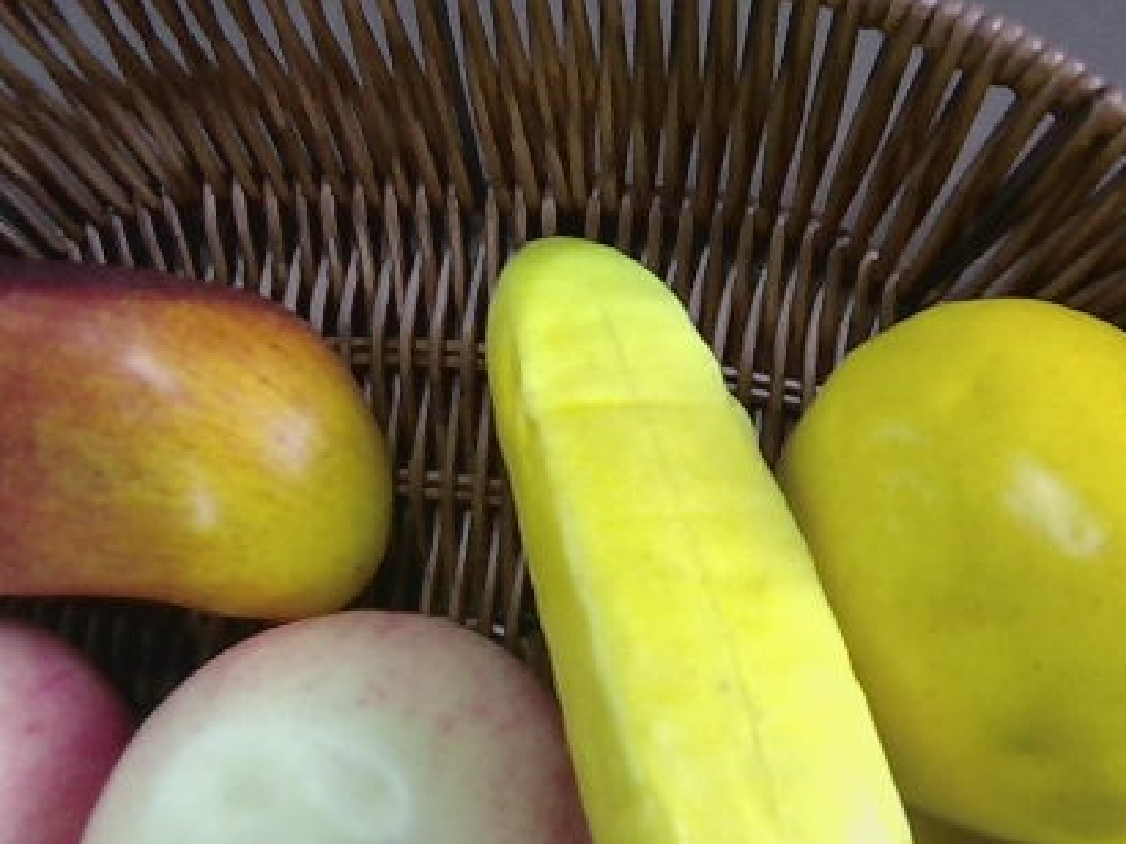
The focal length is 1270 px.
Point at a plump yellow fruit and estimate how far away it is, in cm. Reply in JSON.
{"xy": [749, 826], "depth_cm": 13.9}
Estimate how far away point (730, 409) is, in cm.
18.7
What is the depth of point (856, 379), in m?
0.180
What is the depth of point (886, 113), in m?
0.208
